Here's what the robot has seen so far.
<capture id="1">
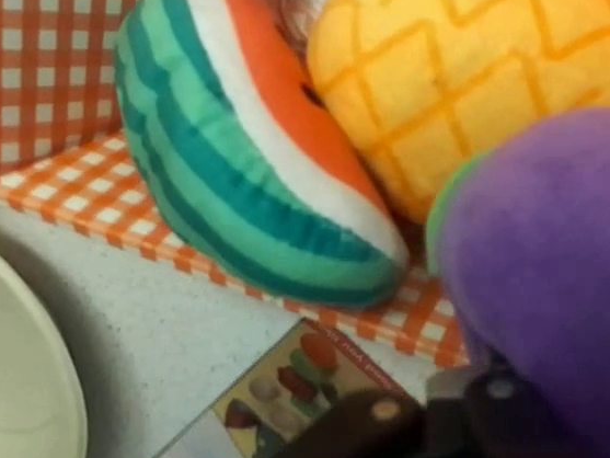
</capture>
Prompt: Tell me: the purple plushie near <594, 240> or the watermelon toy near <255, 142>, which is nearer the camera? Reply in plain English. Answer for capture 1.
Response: The purple plushie is the nearer one.

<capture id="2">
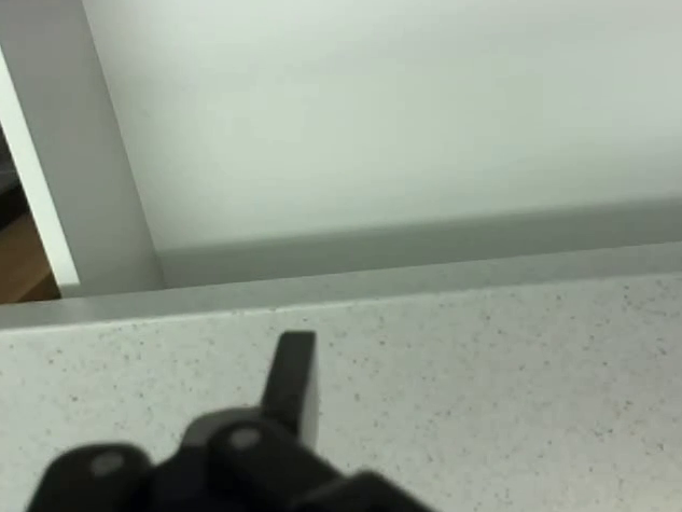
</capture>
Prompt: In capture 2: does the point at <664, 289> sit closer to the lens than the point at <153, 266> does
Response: Yes.

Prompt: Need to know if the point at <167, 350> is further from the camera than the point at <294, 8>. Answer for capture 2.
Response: No.

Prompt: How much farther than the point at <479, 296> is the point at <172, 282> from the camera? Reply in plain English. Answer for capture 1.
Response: by 21.1 centimetres

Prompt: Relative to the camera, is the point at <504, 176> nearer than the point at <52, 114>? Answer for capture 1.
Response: Yes.

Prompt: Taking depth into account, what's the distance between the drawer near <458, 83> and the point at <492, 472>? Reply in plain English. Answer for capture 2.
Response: About 21.3 centimetres.

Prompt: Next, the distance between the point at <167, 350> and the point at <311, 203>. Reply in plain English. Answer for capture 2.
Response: I'd say 16.3 centimetres.

